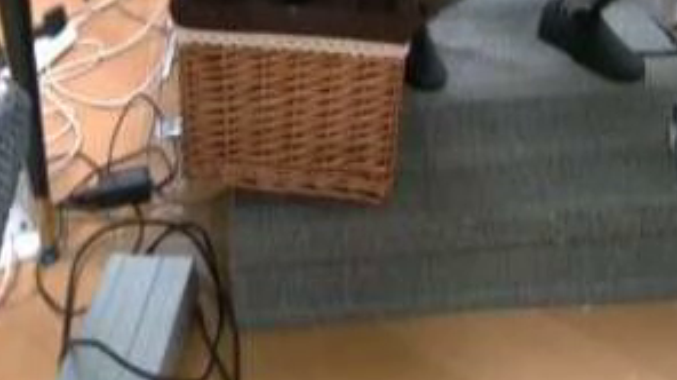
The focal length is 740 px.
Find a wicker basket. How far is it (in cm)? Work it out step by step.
Position in the image: (287, 115)
Edges: (182, 105), (396, 124)
Span in the image = sqrt((396 - 182)^2 + (124 - 105)^2) = 215 px
Actual span: about 28.8 cm
Depth = focal length * actual span / span in the image = 740 * 28.8 / 215 = 99.1 cm
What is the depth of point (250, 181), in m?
1.032
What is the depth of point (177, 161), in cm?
134.0
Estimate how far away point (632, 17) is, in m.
1.366
